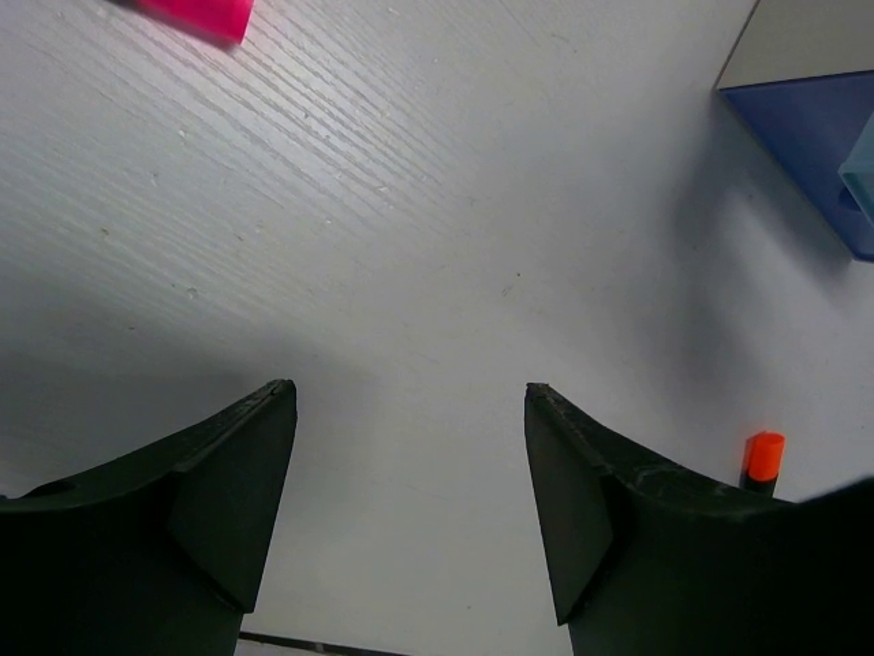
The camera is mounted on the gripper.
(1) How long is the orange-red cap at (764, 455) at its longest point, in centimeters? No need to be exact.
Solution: 4 centimeters, roughly.
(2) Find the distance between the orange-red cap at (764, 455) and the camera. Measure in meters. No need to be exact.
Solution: That's 0.41 meters.
